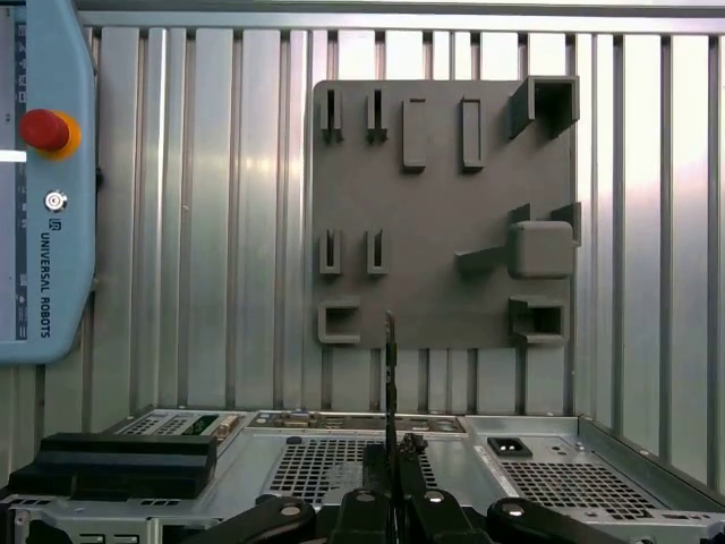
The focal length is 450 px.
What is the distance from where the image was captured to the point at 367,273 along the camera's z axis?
0.34m

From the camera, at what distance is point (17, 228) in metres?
0.34

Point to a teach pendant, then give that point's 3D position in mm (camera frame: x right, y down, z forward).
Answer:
(45, 180), at (-237, -73, 334)

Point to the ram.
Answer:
[391, 374]

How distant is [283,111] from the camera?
368mm

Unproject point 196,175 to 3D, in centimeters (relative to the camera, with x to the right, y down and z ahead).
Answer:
(-13.5, -8.5, 36.7)

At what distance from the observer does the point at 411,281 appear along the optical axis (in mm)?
360

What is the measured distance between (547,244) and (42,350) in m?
0.36

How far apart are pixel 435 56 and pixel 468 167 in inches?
3.98

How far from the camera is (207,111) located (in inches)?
14.50

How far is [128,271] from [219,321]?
0.280 ft

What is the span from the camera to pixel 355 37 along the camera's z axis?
368mm

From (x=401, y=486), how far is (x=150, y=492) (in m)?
0.15

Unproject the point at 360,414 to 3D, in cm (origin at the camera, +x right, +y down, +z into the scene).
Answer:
(0.0, 10.8, 35.6)

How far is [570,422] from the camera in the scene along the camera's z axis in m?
0.35

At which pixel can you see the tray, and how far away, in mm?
(442, 215), 359 mm

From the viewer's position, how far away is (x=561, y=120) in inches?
13.51
